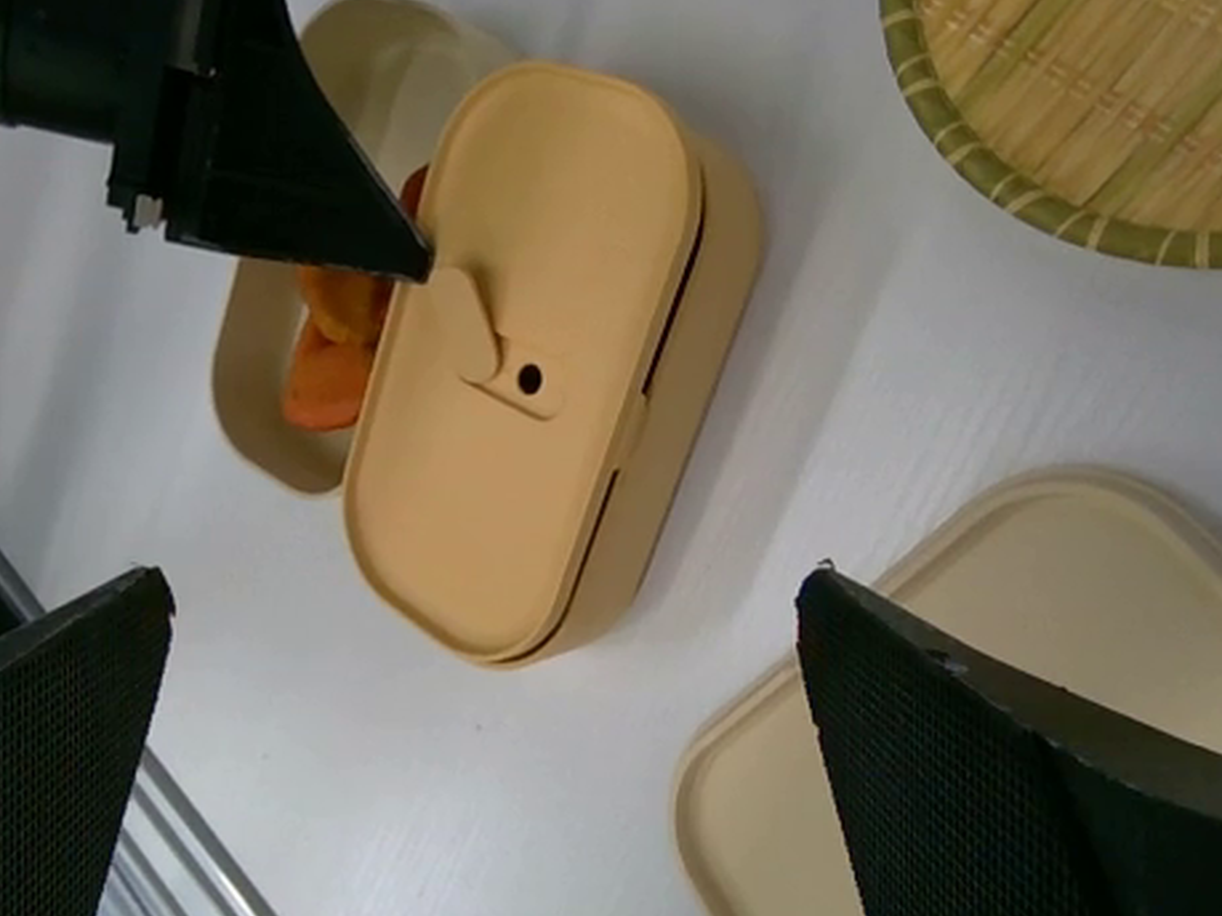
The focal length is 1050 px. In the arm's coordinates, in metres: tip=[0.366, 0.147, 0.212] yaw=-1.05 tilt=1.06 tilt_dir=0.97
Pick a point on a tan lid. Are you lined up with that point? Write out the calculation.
Tan lid: at (565, 195)
Spot straight below the gripper: (895, 534)
Offset right in the picture ≈ -0.083 m
Offset up in the picture ≈ 0.102 m
Picture right, in the arm's axes = (cos(yaw), sin(yaw)) = (cos(-1.05), sin(-1.05)) = (0.498, -0.867)
Picture up, in the arm's axes = (-sin(yaw), cos(yaw)) = (0.867, 0.498)
Move = offset right × picture right + offset up × picture up = -0.083 × (0.498, -0.867) + 0.102 × (0.867, 0.498) = (0.047, 0.123) m
Goal = tip + move = (0.366, 0.147) + (0.047, 0.123) = (0.413, 0.270) m
Distance to move = √(0.047² + 0.123²) = 0.132 m
Lined up (within 0.02 m)? 0.132 ≥ 0.02, so no
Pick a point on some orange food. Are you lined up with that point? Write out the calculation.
Orange food: at (328, 371)
Spot straight below the gripper: (895, 534)
Offset right in the picture ≈ -0.217 m
Offset up in the picture ≈ 0.058 m
Picture right, in the arm's axes = (cos(yaw), sin(yaw)) = (cos(-1.05), sin(-1.05)) = (0.498, -0.867)
Picture up, in the arm's axes = (-sin(yaw), cos(yaw)) = (0.867, 0.498)
Move = offset right × picture right + offset up × picture up = -0.217 × (0.498, -0.867) + 0.058 × (0.867, 0.498) = (-0.058, 0.217) m
Goal = tip + move = (0.366, 0.147) + (-0.058, 0.217) = (0.308, 0.364) m
Distance to move = √((-0.058)² + 0.217²) = 0.225 m
Lined up (within 0.02 m)? 0.225 ≥ 0.02, so no
